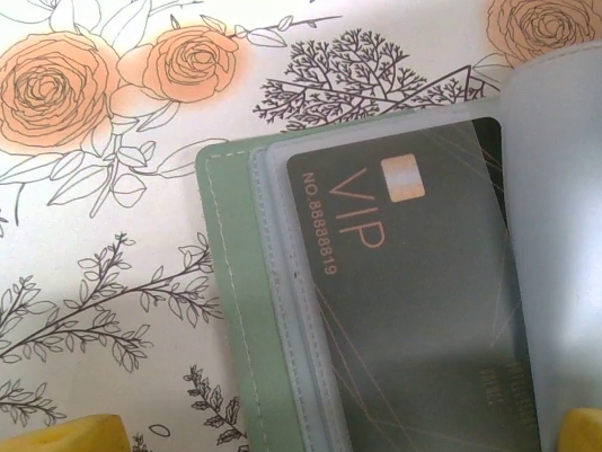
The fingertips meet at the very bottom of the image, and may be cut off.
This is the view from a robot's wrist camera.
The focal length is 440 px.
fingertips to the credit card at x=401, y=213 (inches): 2
